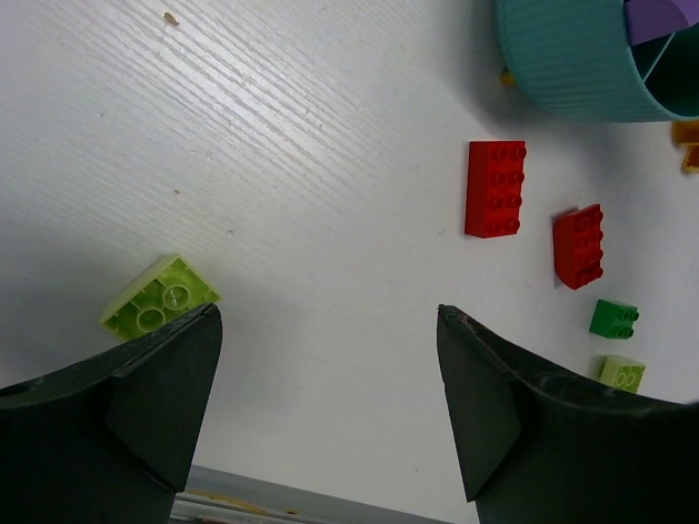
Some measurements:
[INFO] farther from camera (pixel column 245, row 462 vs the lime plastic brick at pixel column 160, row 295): pixel column 245, row 462
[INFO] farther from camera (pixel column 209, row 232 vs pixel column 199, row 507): pixel column 199, row 507
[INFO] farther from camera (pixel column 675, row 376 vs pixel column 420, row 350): pixel column 675, row 376
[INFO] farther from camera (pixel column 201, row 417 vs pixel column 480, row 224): pixel column 480, row 224
